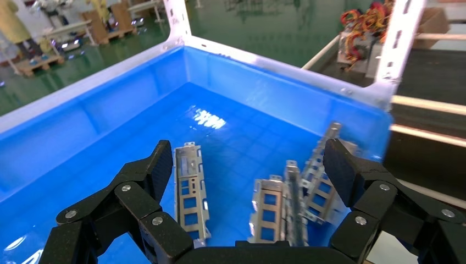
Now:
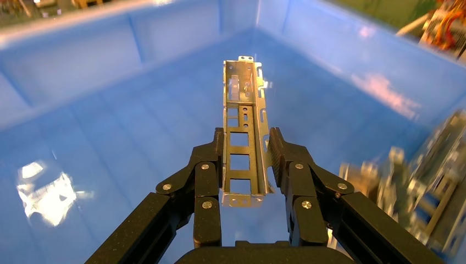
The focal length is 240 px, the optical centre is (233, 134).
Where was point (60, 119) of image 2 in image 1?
[33, 195]
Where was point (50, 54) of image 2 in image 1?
[19, 145]
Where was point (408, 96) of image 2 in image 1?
[304, 117]
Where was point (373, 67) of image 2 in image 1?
[276, 101]
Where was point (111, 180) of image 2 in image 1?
hidden
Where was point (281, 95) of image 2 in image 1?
[215, 135]
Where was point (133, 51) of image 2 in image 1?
[89, 126]
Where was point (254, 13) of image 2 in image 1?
[184, 74]
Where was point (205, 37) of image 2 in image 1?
[148, 100]
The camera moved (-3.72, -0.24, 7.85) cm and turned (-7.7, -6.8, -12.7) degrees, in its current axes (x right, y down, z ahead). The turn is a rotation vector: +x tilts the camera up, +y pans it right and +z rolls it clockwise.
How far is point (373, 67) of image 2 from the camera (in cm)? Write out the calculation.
Match in image 1: (276, 101)
Lens distortion: small
Corrected for the turn = (276, 101) rotated by (7.7, 6.8, 12.7) degrees = (318, 80)
Disparity in x = 318 - 373 = -55 px
Pixels from centre = 318 - 233 = 85 px
Depth = (focal length * move right - pixels from centre * move ahead) / disparity = (240 * (-3.72) - 85 * 7.85) / (-55) = (-892.8 - 667.25) / (-55) = -1560.05 / (-55) = 28.4 cm
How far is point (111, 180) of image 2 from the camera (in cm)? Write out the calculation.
Match in image 1: hidden, so can't triangulate
Depth by eye: about 21.4 cm
